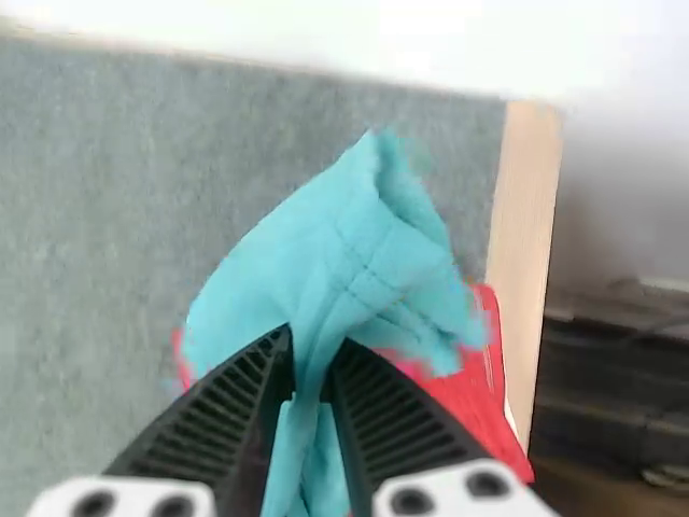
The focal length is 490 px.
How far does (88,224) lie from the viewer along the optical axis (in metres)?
0.350

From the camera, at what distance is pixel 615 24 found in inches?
10.95

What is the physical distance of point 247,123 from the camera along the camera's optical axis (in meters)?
0.351

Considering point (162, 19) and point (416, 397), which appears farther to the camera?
point (162, 19)

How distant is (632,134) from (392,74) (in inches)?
7.22

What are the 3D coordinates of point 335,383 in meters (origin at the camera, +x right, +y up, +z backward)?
(0.000, -0.030, -0.111)

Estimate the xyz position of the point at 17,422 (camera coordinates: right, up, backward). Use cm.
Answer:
(-21.5, -11.5, -32.8)

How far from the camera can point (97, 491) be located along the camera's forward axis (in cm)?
7.2

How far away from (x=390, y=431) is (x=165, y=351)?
0.882 feet

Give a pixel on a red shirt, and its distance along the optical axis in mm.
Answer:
(480, 405), 264 mm

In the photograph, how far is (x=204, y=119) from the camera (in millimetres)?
355

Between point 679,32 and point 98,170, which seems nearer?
point 679,32

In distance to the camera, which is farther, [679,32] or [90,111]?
[90,111]

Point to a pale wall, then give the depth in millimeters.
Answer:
(323, 33), 347 millimeters

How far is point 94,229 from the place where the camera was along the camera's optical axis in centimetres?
34.8

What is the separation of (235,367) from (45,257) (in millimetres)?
303

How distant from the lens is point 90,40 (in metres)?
0.376

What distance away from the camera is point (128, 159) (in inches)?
14.01

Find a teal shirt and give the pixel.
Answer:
[345,268]

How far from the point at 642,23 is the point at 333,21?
7.37 inches
